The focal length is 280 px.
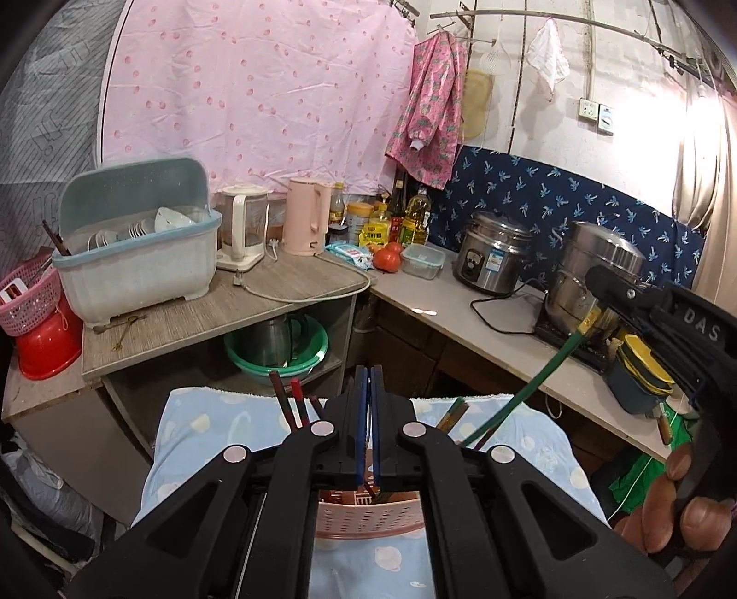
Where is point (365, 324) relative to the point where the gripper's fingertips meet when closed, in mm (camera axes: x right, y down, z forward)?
(-12, 58, 925)

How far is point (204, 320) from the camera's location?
521mm

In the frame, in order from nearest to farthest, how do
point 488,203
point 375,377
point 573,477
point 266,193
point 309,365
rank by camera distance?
point 375,377 < point 573,477 < point 266,193 < point 309,365 < point 488,203

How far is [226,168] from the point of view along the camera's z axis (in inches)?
27.33

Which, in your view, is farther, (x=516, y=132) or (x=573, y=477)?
(x=516, y=132)

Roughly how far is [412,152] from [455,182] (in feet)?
0.810

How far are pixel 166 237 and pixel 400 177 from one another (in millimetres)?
1008

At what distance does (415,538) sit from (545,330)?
670 millimetres

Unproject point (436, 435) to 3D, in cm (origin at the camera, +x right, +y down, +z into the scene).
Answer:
(2.0, 3.9, 7.4)

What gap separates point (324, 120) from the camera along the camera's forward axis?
0.874m

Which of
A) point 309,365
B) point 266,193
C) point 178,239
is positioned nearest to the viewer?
point 178,239

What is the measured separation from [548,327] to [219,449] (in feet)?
2.821

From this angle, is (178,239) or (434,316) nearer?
(178,239)

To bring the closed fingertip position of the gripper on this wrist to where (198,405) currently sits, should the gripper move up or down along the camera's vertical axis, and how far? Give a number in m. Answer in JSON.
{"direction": "down", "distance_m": 0.141}

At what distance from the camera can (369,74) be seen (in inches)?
35.21

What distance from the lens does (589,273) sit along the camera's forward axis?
139 mm

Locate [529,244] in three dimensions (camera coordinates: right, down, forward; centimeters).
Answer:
(67.4, -23.0, 103.9)

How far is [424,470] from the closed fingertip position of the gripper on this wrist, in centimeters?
6.9

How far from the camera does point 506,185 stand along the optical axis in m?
1.014

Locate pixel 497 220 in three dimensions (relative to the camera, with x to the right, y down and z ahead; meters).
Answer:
(0.433, -0.267, 0.862)

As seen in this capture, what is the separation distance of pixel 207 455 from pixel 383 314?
0.769 metres

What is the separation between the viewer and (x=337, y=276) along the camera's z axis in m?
0.808

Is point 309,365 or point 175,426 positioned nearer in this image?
point 175,426

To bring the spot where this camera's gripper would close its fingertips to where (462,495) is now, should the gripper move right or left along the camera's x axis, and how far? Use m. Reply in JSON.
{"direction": "right", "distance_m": 0.021}

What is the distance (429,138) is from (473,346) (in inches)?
32.97

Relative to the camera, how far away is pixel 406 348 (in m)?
0.982

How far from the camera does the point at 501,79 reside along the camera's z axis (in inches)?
36.27
